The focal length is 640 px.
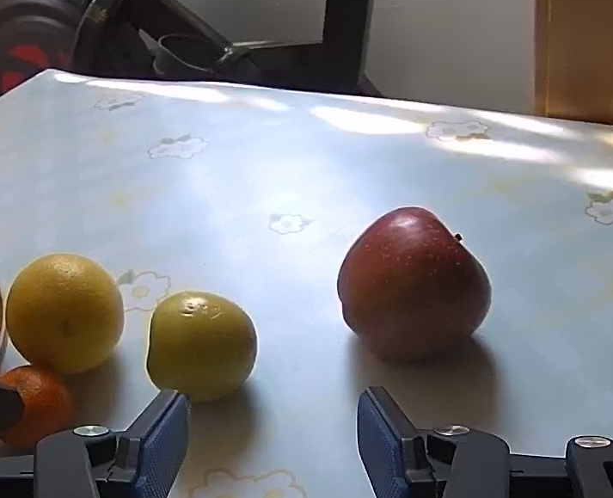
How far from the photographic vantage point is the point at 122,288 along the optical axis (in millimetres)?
339

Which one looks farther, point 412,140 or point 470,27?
point 470,27

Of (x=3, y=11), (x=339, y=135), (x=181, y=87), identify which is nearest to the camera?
(x=339, y=135)

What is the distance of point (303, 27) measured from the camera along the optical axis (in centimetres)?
117.1

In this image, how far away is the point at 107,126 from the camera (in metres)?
0.515

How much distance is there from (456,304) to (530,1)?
92.3cm

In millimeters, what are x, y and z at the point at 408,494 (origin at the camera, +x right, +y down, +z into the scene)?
(17, 39, 96)

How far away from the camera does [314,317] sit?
0.302 m

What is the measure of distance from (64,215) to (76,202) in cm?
1.5

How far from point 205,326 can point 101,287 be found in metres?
0.056

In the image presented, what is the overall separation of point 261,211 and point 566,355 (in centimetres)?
19.7

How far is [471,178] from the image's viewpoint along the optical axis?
0.381m

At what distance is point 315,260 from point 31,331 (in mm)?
150

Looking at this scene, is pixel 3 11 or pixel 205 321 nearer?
pixel 205 321

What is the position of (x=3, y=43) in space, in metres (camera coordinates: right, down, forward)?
(-0.568, -0.390, 1.071)

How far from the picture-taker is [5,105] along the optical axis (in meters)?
0.607

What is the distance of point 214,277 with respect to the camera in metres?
0.336

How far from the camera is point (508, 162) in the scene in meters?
0.392

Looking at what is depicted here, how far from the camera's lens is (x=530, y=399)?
0.245 m

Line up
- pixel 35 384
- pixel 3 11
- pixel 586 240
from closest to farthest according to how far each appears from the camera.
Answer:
pixel 35 384 → pixel 586 240 → pixel 3 11

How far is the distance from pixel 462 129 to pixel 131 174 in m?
0.235

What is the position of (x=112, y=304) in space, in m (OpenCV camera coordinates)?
(-0.085, 0.024, 0.272)

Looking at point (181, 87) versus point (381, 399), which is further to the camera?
point (181, 87)
